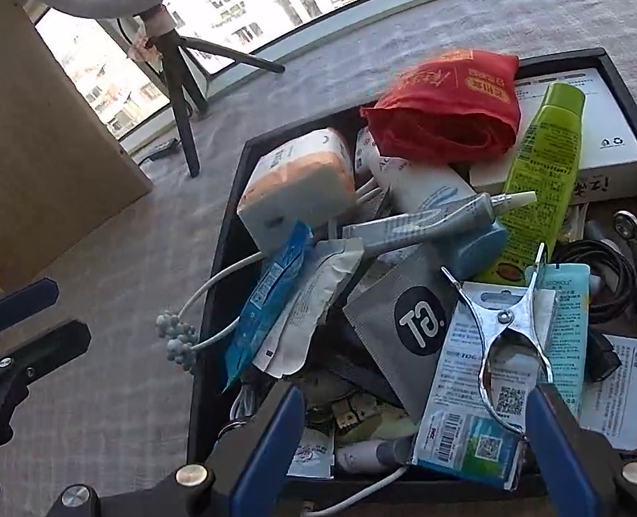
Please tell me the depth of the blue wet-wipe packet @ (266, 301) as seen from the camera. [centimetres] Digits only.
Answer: 27.9
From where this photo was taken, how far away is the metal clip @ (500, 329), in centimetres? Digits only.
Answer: 19.1
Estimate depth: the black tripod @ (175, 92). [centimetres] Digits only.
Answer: 48.7
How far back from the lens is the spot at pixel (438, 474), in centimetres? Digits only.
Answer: 19.5
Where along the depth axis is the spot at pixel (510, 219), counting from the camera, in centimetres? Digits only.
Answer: 24.0
